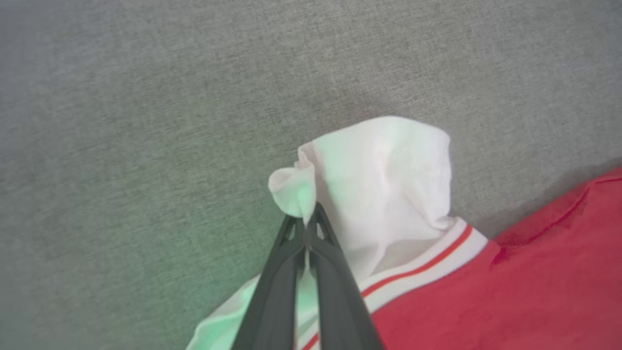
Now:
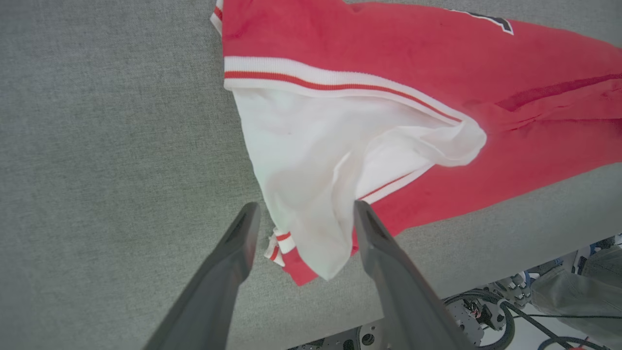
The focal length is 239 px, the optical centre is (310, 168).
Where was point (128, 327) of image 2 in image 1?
out of view
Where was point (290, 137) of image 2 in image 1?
out of view
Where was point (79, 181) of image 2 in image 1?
out of view
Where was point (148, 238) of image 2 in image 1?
out of view
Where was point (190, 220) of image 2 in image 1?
out of view
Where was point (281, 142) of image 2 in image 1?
out of view
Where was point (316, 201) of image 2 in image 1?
out of view
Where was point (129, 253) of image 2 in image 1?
out of view
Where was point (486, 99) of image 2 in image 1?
out of view
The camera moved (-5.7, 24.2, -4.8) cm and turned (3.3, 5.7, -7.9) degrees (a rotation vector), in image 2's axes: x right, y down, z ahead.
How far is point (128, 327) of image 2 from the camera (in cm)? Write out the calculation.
In image 1: out of view, so can't triangulate
Depth ≈ 17.3 cm
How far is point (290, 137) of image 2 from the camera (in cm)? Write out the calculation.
In image 1: out of view, so can't triangulate
Depth ≈ 15.5 cm
